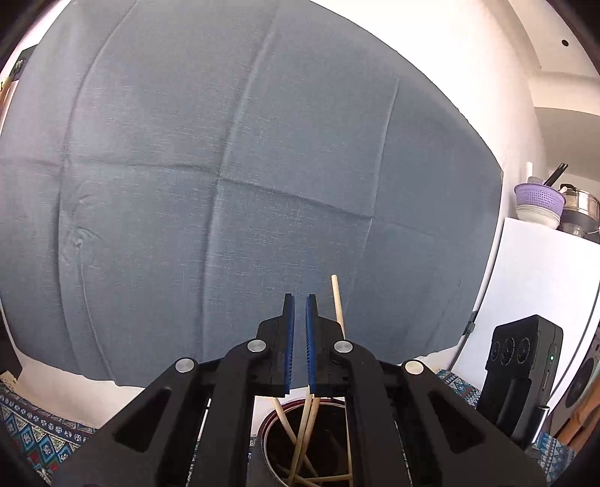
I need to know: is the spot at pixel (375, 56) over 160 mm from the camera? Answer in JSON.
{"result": true}

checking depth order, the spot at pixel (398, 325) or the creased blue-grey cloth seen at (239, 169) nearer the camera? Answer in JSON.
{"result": "creased blue-grey cloth seen at (239, 169)"}

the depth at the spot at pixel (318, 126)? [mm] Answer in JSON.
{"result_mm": 250}

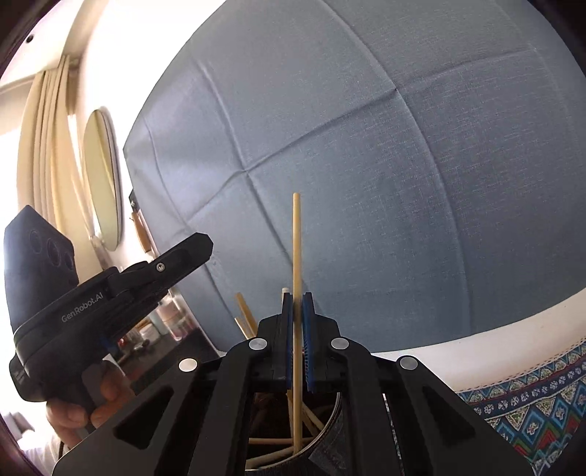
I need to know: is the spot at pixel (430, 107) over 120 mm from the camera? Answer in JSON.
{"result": true}

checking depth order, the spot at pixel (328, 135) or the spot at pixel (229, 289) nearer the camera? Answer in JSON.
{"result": "spot at pixel (328, 135)"}

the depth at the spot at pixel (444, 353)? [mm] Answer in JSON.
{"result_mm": 229}

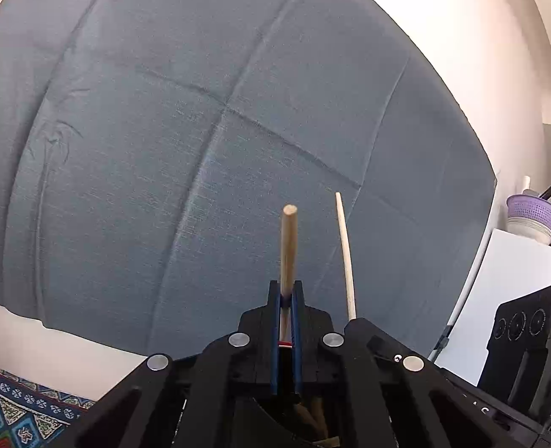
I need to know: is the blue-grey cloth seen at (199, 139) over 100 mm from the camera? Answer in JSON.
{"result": true}

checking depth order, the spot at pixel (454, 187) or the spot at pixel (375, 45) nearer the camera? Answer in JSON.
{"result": "spot at pixel (375, 45)"}

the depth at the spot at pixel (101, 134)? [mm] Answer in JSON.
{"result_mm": 198}

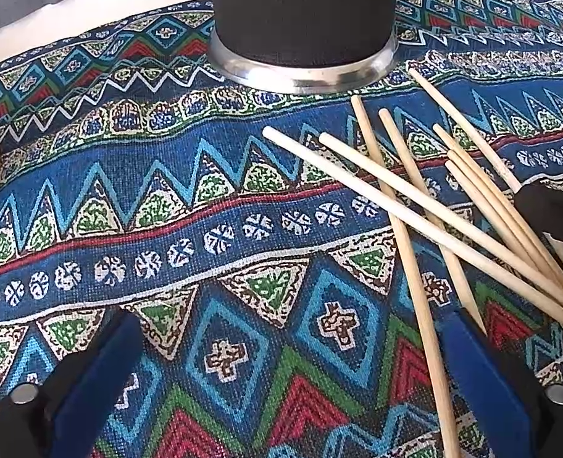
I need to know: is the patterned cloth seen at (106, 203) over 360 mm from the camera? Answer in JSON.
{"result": false}

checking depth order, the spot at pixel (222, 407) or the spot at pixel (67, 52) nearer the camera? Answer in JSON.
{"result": "spot at pixel (222, 407)"}

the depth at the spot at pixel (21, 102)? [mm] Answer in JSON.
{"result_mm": 195}

